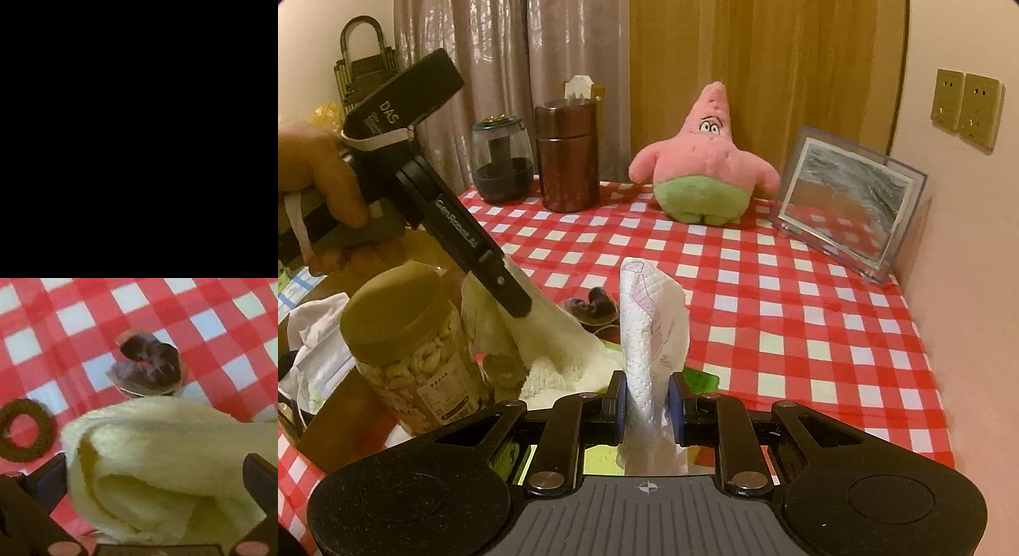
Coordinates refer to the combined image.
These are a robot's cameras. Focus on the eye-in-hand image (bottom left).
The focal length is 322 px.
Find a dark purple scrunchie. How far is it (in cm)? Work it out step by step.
Location: (150, 366)
Edges: (123, 359), (183, 376)
Size in the image = √((183 − 123)² + (376 − 359)²) = 62 px
True size ≈ 4.8 cm
Distance = focal length × true size / size in the image = 322 × 4.8 / 62 = 24.9 cm
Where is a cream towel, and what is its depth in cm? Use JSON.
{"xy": [193, 452], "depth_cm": 16.0}
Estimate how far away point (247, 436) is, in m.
0.17
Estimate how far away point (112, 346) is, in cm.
27.0
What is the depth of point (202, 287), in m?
0.31
